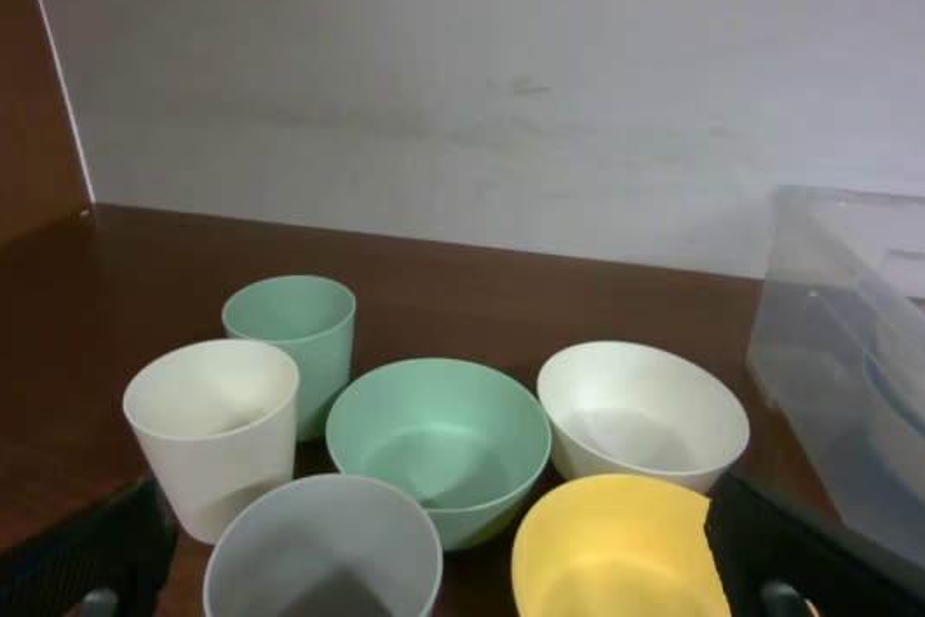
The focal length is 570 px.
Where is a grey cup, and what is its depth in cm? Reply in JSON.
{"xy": [330, 548], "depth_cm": 22.9}
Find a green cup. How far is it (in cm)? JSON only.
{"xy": [438, 426], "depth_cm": 36.7}
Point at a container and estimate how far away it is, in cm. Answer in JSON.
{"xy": [871, 358], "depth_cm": 28.5}
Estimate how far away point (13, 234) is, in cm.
60.7
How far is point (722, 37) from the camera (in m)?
0.503
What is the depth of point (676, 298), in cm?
54.9
